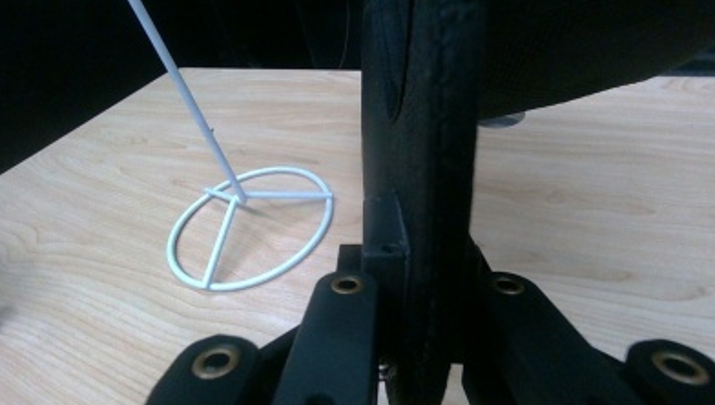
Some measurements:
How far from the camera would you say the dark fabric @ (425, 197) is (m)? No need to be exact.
0.06 meters
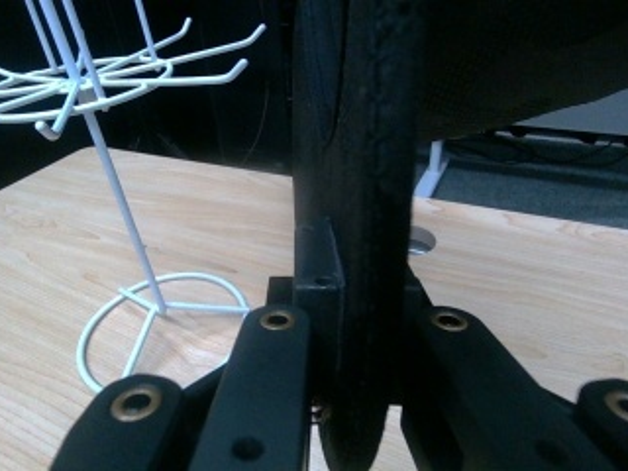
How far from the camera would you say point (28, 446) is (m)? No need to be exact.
0.27 meters
